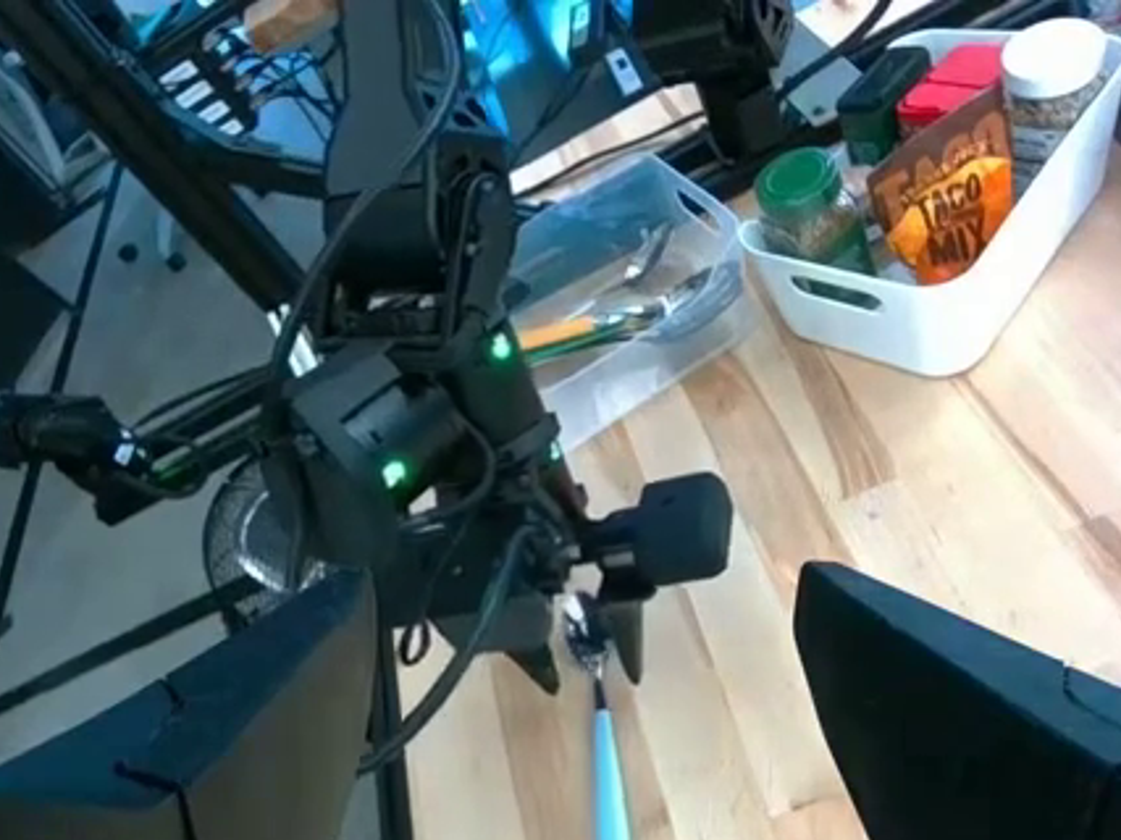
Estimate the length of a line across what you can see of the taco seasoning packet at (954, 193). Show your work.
Actual span ≈ 6.9 cm
Edge pixels: (886, 235), (1009, 160)
Apparent span = √((1009 − 886)² + (235 − 160)²) = 144 px
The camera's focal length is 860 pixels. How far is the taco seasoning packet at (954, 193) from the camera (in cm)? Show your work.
Distance = focal length × actual span / apparent span = 860 × 6.9 / 144 = 41.2 cm
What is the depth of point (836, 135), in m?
0.620
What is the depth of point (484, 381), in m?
0.353
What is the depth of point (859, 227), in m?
0.465
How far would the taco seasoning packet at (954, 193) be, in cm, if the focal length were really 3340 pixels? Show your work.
Distance = focal length × actual span / apparent span = 3340 × 6.9 / 144 = 160.0 cm
